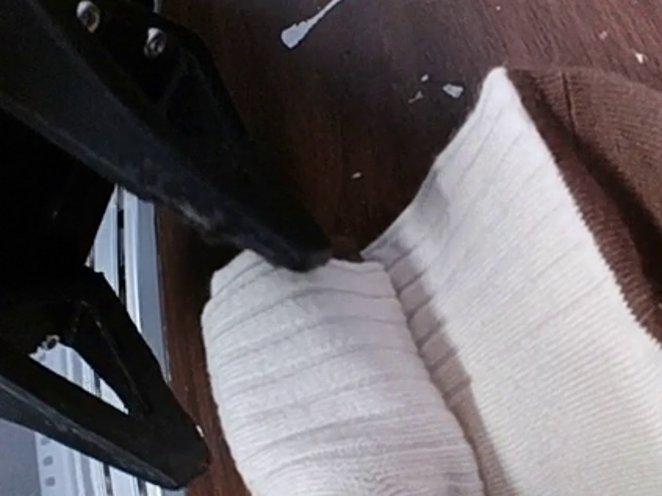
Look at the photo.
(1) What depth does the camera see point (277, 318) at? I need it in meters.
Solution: ~0.094 m
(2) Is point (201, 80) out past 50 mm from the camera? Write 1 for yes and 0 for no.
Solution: 1
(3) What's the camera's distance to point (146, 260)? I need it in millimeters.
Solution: ~200 mm
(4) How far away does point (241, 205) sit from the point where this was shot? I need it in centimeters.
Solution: ~8.1 cm
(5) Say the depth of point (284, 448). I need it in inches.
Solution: ~3.3 in
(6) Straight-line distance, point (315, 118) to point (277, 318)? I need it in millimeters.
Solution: ~75 mm
